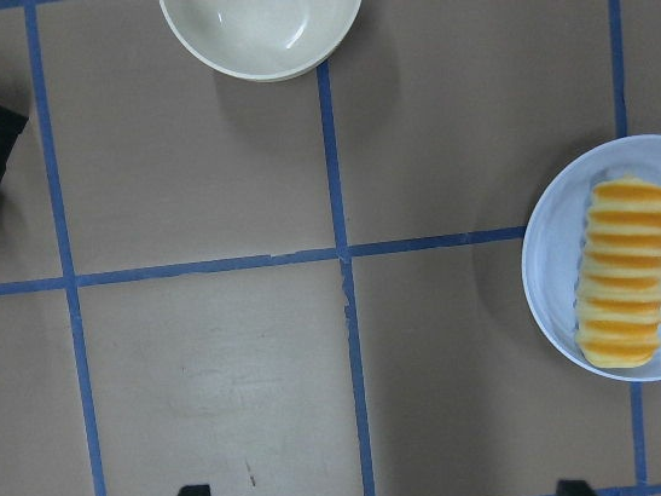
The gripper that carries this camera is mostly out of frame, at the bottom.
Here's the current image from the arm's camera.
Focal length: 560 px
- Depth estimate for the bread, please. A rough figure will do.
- It's about 43cm away.
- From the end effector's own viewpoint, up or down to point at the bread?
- Go up.
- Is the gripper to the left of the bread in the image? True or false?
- True.
